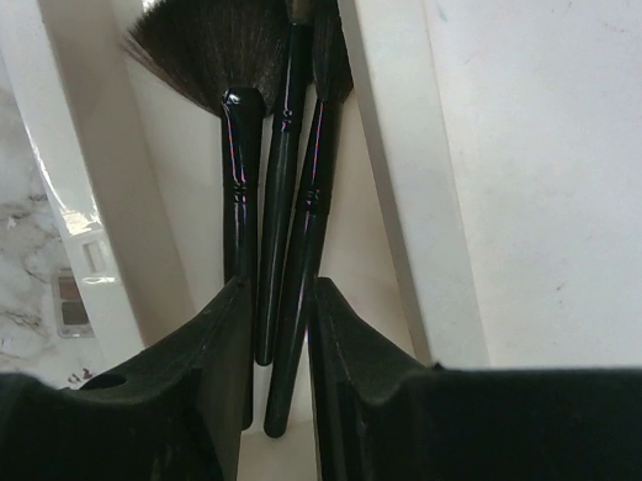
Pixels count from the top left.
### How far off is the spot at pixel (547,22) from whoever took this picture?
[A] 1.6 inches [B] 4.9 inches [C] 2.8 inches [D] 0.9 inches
B

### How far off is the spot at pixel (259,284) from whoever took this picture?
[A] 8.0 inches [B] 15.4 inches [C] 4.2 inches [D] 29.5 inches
A

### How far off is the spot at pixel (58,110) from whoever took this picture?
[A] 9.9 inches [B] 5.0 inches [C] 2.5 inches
B

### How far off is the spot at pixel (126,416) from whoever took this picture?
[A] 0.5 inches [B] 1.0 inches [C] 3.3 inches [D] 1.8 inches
D

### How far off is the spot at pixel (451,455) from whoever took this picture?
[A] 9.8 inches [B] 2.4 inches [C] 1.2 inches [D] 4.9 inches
C

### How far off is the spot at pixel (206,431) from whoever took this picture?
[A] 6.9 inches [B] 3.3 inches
B

